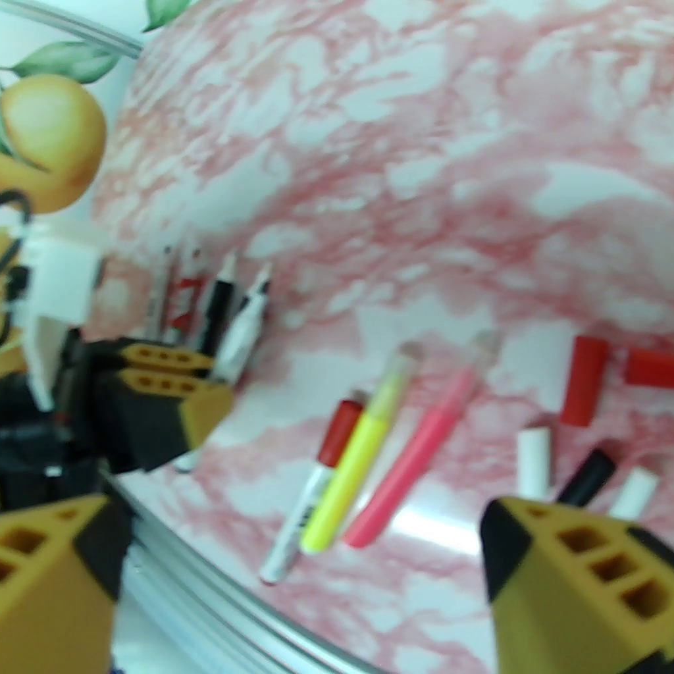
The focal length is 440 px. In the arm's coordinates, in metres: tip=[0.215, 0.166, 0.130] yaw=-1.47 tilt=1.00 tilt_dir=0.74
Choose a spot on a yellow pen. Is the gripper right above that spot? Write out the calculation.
Yellow pen: pixel (361, 455)
Spot straight below the gripper: (496, 473)
Error right in the image ~ -0.071 m
Error up in the image ~ 0.011 m
Image right, in the arm's axes = (cos(yaw), sin(yaw)) = (cos(-1.47), sin(-1.47)) = (0.101, -0.995)
Image up, in the arm's axes = (-sin(yaw), cos(yaw)) = (0.995, 0.101)
Move = error right * image right + error up * image up = -0.071 * (0.101, -0.995) + 0.011 * (0.995, 0.101) = (0.004, 0.072) m
Target = tip + move = (0.215, 0.166) + (0.004, 0.072) = (0.219, 0.238) m
Length of the move = sqrt(0.004**2 + 0.072**2) = 0.072 m
Lined up (within 0.02 m)? 0.072 >= 0.02, so no
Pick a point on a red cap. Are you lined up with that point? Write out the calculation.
Red cap: pixel (339, 430)
Spot straight below the gripper: (496, 473)
Error right in the image ~ -0.084 m
Error up in the image ~ 0.025 m
Image right, in the arm's axes = (cos(yaw), sin(yaw)) = (cos(-1.47), sin(-1.47)) = (0.101, -0.995)
Image up, in the arm's axes = (-sin(yaw), cos(yaw)) = (0.995, 0.101)
Move = error right * image right + error up * image up = -0.084 * (0.101, -0.995) + 0.025 * (0.995, 0.101) = (0.016, 0.086) m
Target = tip + move = (0.215, 0.166) + (0.016, 0.086) = (0.231, 0.252) m
Length of the move = sqrt(0.016**2 + 0.086**2) = 0.087 m
Lined up (within 0.02 m)? 0.087 >= 0.02, so no
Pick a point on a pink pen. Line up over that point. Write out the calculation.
Pink pen: pixel (420, 446)
Spot straight below the gripper: (496, 473)
Error right in the image ~ -0.035 m
Error up in the image ~ 0.016 m
Image right, in the arm's axes = (cos(yaw), sin(yaw)) = (cos(-1.47), sin(-1.47)) = (0.101, -0.995)
Image up, in the arm's axes = (-sin(yaw), cos(yaw)) = (0.995, 0.101)
Move = error right * image right + error up * image up = -0.035 * (0.101, -0.995) + 0.016 * (0.995, 0.101) = (0.012, 0.036) m
Target = tip + move = (0.215, 0.166) + (0.012, 0.036) = (0.227, 0.202) m
Length of the move = sqrt(0.012**2 + 0.036**2) = 0.038 m
Already lined up (within 0.02 m)? 0.038 >= 0.02, so no
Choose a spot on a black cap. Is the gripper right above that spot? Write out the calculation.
Black cap: pixel (589, 476)
Spot straight below the gripper: (496, 473)
Error right in the image ~ 0.048 m
Error up in the image ~ -0.004 m
Image right, in the arm's axes = (cos(yaw), sin(yaw)) = (cos(-1.47), sin(-1.47)) = (0.101, -0.995)
Image up, in the arm's axes = (-sin(yaw), cos(yaw)) = (0.995, 0.101)
Move = error right * image right + error up * image up = 0.048 * (0.101, -0.995) + (-0.004) * (0.995, 0.101) = (0.001, -0.048) m
Target = tip + move = (0.215, 0.166) + (0.001, -0.048) = (0.216, 0.118) m
Length of the move = sqrt(0.001**2 + (-0.048)**2) = 0.048 m
Lined up (within 0.02 m)? 0.048 >= 0.02, so no
